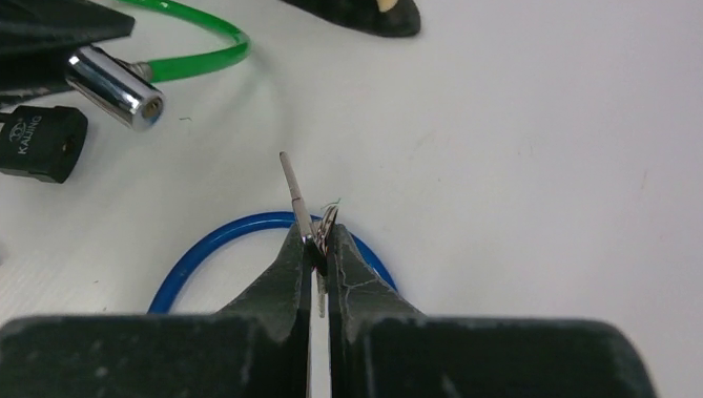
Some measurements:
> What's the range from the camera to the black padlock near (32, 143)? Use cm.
30.9cm.
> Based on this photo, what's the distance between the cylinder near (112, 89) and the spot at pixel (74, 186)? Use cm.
17.6cm.
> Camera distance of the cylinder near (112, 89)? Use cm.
19.0cm.
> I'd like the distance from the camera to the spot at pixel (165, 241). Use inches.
12.5in.
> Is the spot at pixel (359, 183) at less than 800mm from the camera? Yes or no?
Yes.
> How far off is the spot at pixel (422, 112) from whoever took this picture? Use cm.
36.9cm.
